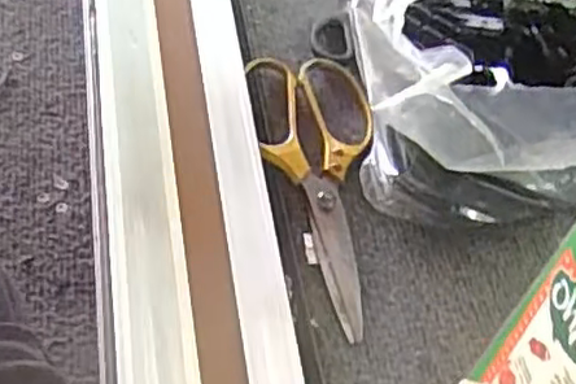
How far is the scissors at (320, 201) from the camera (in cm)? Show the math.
Opposite edges: (304, 62), (355, 344)
Real span across the view ≈ 16.9 cm
Span in pixels = √((355 − 304)² + (344 − 62)²) = 287 px
Focal length ≈ 820 px
Depth = focal length × real span / span in pixels = 820 × 16.9 / 287 = 48.3 cm
